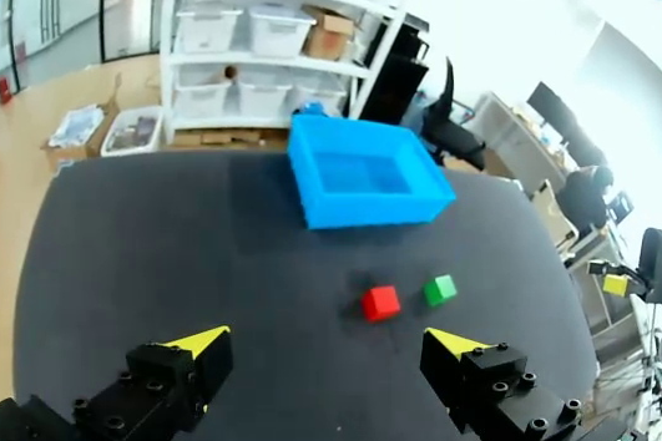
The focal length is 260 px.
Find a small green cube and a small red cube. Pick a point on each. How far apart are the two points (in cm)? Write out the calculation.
Small green cube: pixel (441, 288), depth: about 32.0 cm
Small red cube: pixel (380, 303), depth: about 28.1 cm
Gap in the image plane: about 9.2 cm
Depth gap = 32.0 - 28.1 = 3.9 cm
Distance = sqrt(gap in the image plane^2 + depth gap^2) = sqrt(9.2^2 + 3.9^2) = 10.0 cm
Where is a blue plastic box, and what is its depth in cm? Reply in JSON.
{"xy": [363, 172], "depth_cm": 44.1}
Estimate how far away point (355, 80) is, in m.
1.45
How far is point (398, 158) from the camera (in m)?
0.48
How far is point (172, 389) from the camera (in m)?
0.06
